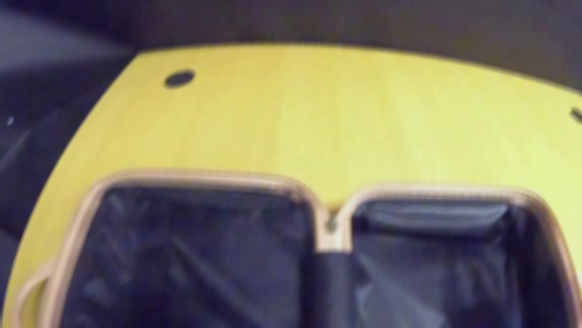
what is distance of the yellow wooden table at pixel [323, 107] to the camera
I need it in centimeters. About 45.0 centimeters.
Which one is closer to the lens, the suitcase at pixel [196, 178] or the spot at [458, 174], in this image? The suitcase at pixel [196, 178].
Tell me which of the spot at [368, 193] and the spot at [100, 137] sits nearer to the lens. The spot at [368, 193].
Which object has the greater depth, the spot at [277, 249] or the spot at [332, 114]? The spot at [332, 114].
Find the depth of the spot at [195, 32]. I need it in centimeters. About 53.8 centimeters.
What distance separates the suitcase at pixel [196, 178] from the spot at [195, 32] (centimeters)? About 41.8 centimeters.
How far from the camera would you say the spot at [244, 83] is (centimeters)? About 49.6 centimeters.
